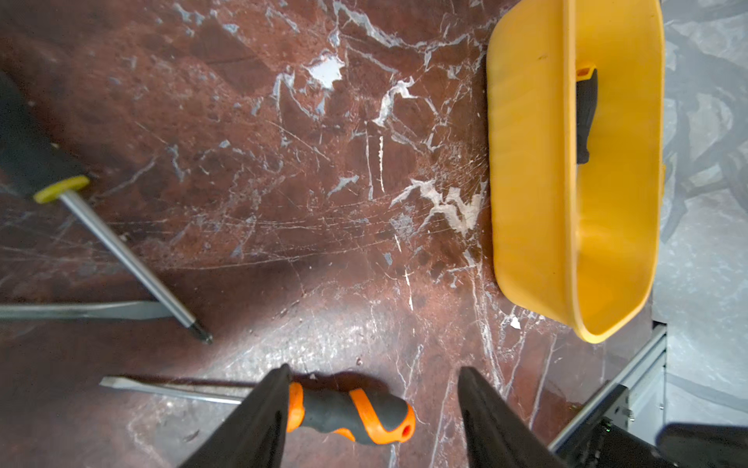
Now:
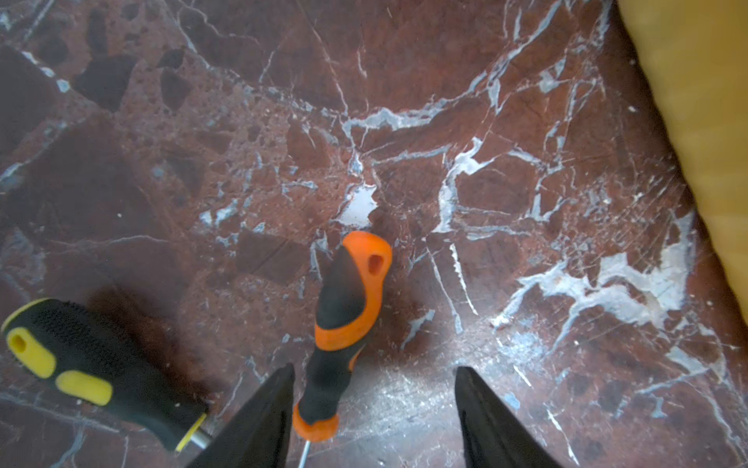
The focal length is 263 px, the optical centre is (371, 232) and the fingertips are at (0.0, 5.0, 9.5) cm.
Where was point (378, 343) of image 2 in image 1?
[311, 184]
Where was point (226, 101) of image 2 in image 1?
out of view
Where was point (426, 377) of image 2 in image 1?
[339, 224]
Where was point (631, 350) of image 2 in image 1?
[450, 245]
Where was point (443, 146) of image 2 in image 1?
[393, 68]
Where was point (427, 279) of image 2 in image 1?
[360, 152]
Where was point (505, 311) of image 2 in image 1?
[399, 196]
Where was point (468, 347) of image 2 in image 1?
[373, 212]
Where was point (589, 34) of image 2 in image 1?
[472, 63]
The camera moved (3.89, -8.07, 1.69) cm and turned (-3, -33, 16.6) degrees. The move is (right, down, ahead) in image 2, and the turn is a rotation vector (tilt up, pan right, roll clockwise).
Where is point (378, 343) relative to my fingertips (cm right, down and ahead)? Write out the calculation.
Same point in image 1: (311, 184)
Lens distortion: small
Without the rotation = (311, 184) rotated by (3, 33, -16.6) degrees = (451, 165)
Parallax in y = 165 - 343 = -178 px
Pixels from centre = 165 - 232 = -67 px
Depth = (focal length * move down - pixels from centre * move ahead) / parallax = (263 * (-8.07) - (-67) * 1.69) / (-178) = (-2122.41 - (-113.23)) / (-178) = -2009.18 / (-178) = 11.3 cm
Right of the camera ≈ 0.3 cm
Down from the camera ≈ 4.5 cm
Offset = (right, down, depth) - fingertips = (0.3, 4.5, 11.3) - (0.0, 5.0, 9.5) = (0.3, -0.5, 1.8) cm
Between the fingers? no
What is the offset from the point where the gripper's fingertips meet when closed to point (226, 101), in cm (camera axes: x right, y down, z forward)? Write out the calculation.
Same point in image 1: out of view, so can't triangulate
Depth by eye ≈ 12.0 cm
Right of the camera ≈ -6.7 cm
Down from the camera ≈ -5.6 cm
Offset = (right, down, depth) - fingertips = (-6.7, -5.6, 12.0) - (0.0, 5.0, 9.5) = (-6.7, -10.6, 2.5) cm
Between the fingers? no
